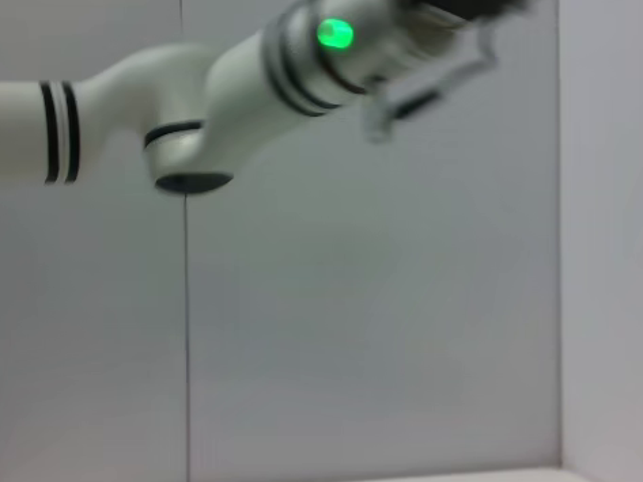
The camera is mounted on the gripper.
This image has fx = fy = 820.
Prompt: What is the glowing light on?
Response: The white robot arm

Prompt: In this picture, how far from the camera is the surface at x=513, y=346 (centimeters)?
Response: 89.7

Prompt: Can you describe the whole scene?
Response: A white robot arm with dark bands and a glowing green light reaches across the top of the view, with its far end blurred. Behind it are plain grey panels with a thin vertical seam, and a paler surface runs down the right side. The area below the arm looks mostly empty.

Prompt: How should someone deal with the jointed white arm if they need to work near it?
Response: Keep hands clear of its joints and make sure it is stopped before touching it.

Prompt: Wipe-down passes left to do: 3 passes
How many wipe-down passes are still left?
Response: 3 passes

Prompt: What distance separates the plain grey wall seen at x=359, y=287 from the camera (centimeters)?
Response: 84.9

